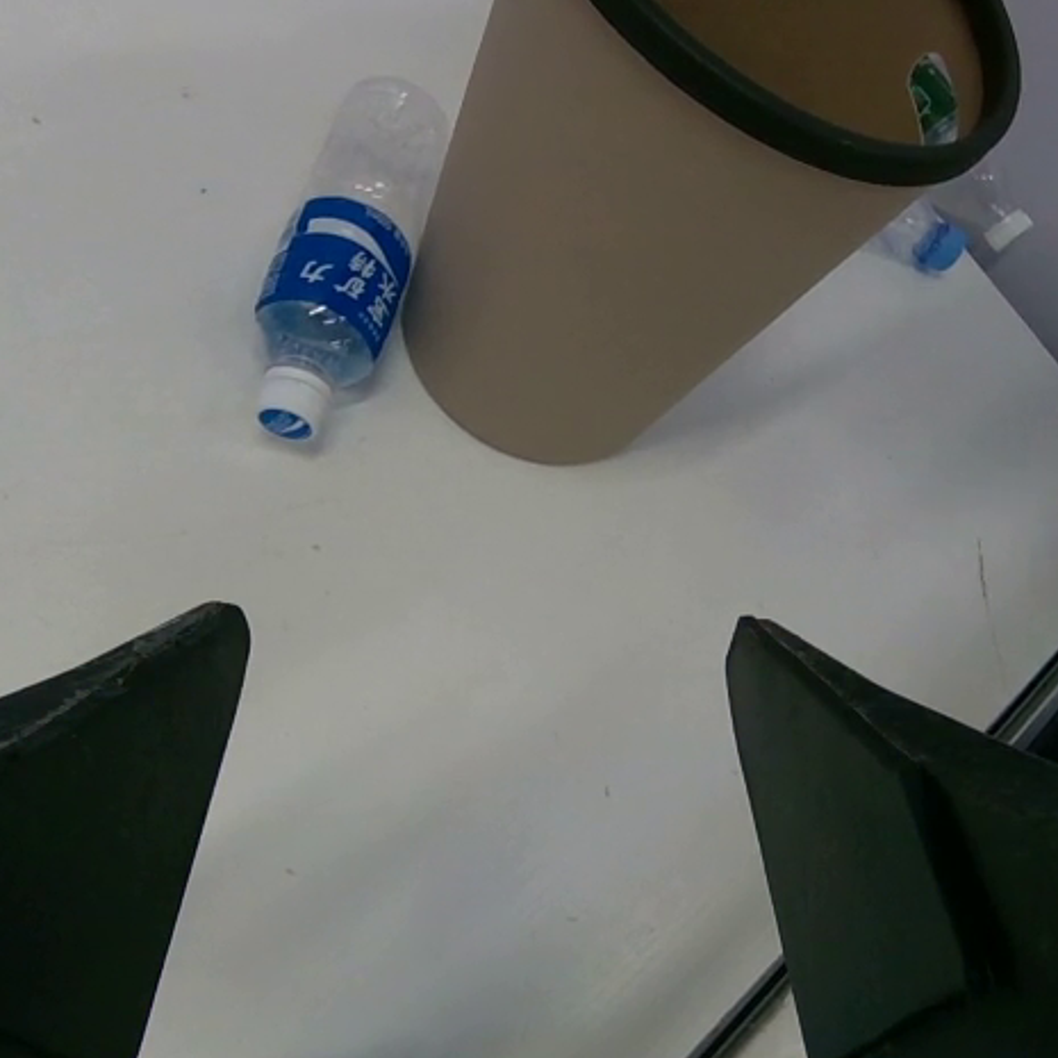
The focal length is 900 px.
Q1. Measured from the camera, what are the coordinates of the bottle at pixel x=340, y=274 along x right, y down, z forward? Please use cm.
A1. [-8.4, -12.0, 41.7]

